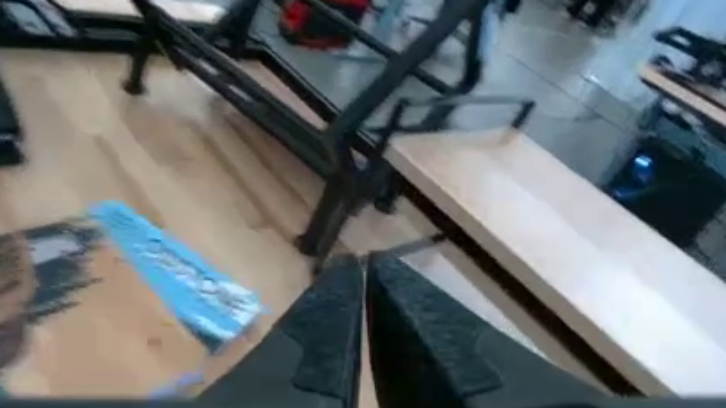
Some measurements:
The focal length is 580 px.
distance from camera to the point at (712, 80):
3306 millimeters
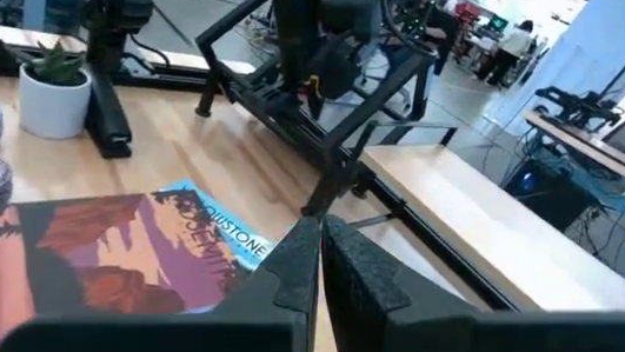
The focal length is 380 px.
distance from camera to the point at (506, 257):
371 millimeters
